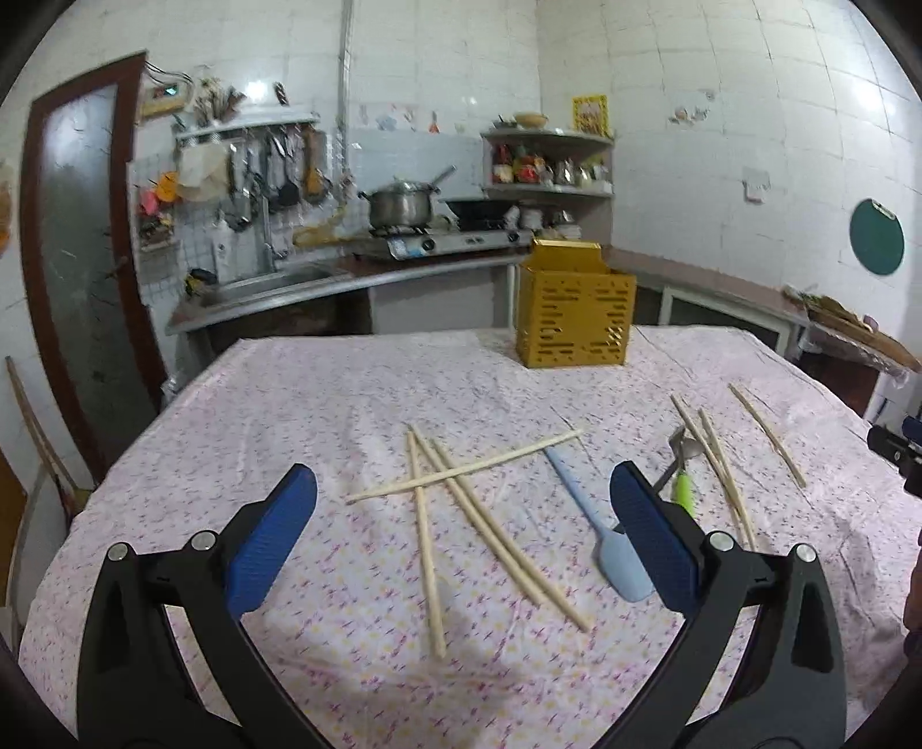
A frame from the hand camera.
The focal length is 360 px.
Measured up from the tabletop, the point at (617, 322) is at 0.059 metres.
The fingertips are 0.119 metres off the tabletop.
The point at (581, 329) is 0.049 metres above the tabletop.
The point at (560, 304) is 0.084 metres above the tabletop.
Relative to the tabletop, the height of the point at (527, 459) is 0.000 metres.
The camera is 0.209 metres above the tabletop.
